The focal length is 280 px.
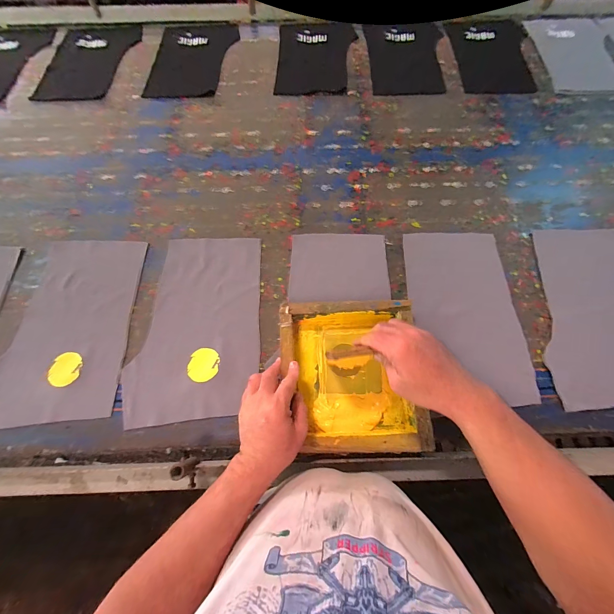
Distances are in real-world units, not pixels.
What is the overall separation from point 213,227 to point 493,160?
68.4 cm

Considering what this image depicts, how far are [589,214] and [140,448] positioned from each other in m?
1.032

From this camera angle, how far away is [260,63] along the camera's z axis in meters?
0.806

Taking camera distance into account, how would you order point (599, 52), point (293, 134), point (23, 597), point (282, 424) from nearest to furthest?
point (282, 424) < point (293, 134) < point (599, 52) < point (23, 597)

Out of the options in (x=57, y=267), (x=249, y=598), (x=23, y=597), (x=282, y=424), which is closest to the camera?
(x=249, y=598)

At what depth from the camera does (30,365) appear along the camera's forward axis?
0.513 metres

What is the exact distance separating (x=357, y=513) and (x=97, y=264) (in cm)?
63.7

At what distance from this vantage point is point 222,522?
13.52 inches

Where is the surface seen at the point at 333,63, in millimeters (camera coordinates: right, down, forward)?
(76, -695, 807)

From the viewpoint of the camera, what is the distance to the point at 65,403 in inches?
19.51

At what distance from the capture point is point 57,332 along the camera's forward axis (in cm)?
53.3

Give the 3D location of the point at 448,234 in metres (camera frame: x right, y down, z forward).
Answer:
(0.301, -0.153, 0.600)

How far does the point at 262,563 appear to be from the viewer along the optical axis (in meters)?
0.272

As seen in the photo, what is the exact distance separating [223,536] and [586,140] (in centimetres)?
110.2

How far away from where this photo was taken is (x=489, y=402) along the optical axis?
1.039 feet

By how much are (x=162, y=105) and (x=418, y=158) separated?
68.0 cm

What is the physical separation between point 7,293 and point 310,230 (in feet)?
2.040

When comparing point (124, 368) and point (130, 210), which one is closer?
point (124, 368)

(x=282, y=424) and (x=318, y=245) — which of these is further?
(x=318, y=245)

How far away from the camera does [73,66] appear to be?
812 millimetres

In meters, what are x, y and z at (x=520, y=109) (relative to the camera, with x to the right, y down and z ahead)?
(0.550, -0.509, 0.729)

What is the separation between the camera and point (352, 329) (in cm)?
52.2

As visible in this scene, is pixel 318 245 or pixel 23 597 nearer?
pixel 318 245
